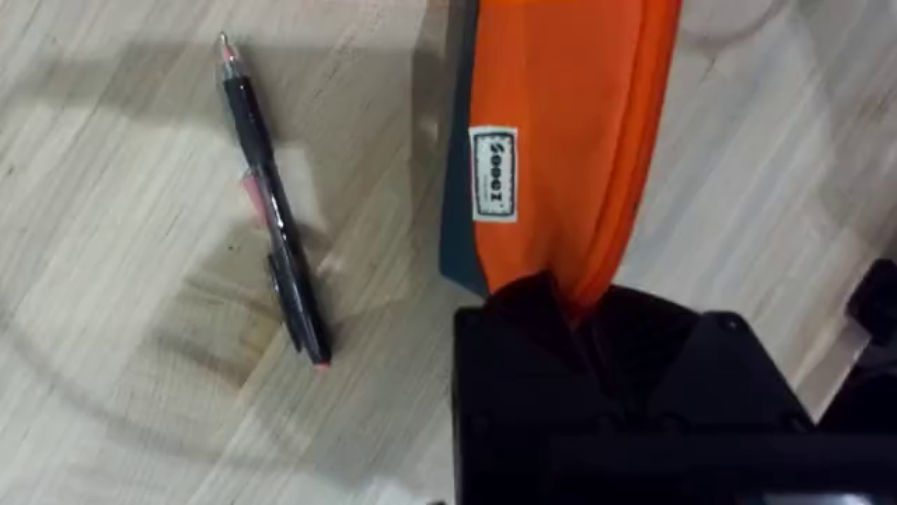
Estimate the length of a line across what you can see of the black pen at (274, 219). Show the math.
True size ≈ 14.6 cm
Edge pixels: (219, 37), (318, 365)
Apparent size = √((318 − 219)² + (365 − 37)²) = 343 px
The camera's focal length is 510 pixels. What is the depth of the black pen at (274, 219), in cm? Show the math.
Distance = focal length × true size / apparent size = 510 × 14.6 / 343 = 21.7 cm
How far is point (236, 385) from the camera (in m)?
0.23
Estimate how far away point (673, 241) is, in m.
0.30
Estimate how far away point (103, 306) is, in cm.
21.2
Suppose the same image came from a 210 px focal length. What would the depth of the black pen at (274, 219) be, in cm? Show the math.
Distance = focal length × true size / apparent size = 210 × 14.6 / 343 = 8.9 cm
